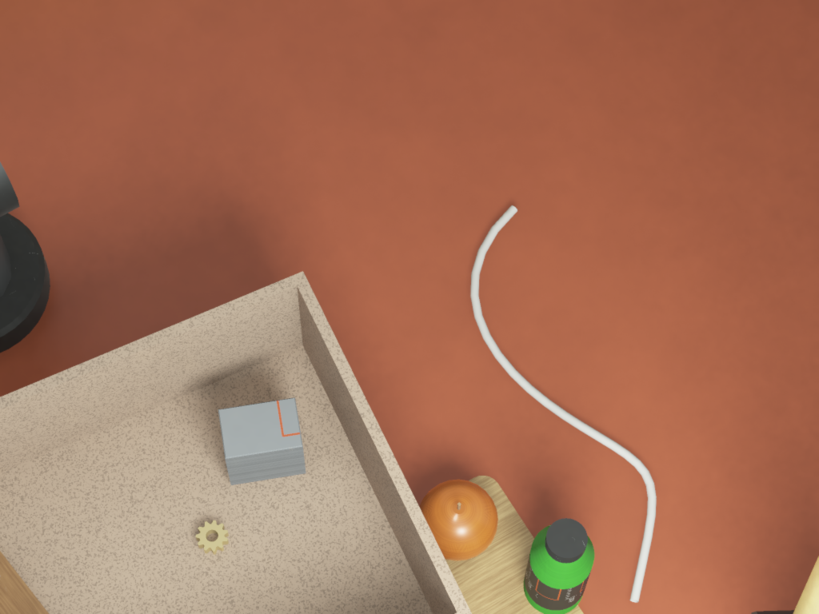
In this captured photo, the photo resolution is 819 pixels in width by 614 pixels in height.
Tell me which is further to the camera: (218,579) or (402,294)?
(402,294)

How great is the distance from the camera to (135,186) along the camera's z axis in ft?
5.502

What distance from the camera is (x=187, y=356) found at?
60.25 inches

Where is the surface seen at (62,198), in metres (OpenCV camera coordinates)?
(-0.293, -0.092, 1.671)

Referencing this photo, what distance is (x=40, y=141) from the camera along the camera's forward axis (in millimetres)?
1693

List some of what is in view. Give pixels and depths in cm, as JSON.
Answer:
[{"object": "gear", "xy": [209, 531], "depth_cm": 154.1}]

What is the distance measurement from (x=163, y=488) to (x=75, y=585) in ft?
0.335

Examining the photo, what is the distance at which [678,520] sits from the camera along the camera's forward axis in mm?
1561

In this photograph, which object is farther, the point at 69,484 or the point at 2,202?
the point at 69,484

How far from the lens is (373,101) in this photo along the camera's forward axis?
1.713 m

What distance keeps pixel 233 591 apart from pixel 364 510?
0.120 meters

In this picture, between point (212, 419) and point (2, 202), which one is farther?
point (212, 419)

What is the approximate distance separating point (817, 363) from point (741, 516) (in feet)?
0.491

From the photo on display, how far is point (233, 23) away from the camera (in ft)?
5.721

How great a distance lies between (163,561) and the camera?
153.8 centimetres

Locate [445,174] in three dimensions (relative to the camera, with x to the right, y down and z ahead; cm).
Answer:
(3.0, -11.3, 168.5)

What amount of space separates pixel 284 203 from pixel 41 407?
0.298 m

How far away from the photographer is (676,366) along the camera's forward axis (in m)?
1.615
